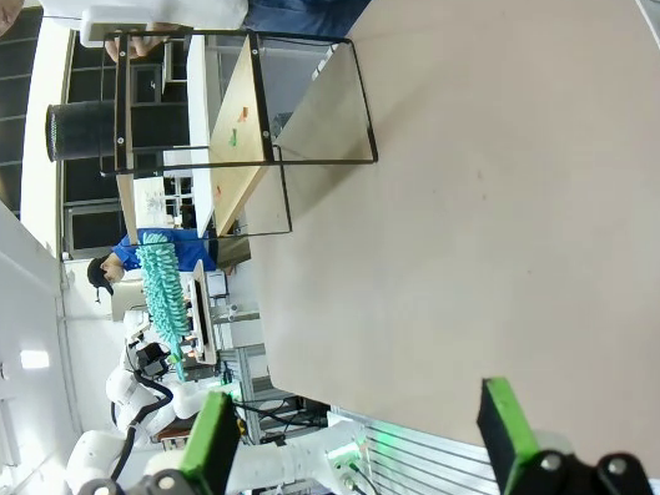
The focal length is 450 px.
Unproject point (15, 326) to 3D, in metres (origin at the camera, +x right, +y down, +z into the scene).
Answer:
(-2.855, 0.675, 3.314)

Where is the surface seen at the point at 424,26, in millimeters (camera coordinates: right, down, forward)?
(111, -263, 480)

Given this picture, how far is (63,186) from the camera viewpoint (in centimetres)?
494.9

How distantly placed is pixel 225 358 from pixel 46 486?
2419 millimetres

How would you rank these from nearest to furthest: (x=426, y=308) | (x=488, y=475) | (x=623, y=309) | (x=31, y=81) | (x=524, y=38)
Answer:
(x=623, y=309), (x=524, y=38), (x=426, y=308), (x=488, y=475), (x=31, y=81)

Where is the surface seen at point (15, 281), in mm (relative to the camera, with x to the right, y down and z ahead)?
(-2997, 283, 3524)

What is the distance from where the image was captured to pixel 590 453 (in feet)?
1.020

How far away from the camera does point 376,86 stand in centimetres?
59.6

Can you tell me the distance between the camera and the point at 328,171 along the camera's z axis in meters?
0.765

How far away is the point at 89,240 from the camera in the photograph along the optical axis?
504.5 cm

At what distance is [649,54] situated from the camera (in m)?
0.240

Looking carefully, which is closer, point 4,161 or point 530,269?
point 530,269

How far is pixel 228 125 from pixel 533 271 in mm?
539

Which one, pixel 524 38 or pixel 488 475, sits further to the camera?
pixel 488 475

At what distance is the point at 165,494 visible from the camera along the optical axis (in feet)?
0.287

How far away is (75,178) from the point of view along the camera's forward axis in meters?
5.044

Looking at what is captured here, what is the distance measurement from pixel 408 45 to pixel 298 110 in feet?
1.291

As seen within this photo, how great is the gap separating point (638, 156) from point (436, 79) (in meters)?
0.263

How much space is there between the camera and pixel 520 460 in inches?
3.68

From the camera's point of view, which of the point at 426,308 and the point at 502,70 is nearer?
the point at 502,70

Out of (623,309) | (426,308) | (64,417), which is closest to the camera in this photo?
(623,309)

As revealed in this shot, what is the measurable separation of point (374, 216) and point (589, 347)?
371 mm

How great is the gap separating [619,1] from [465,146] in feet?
0.731
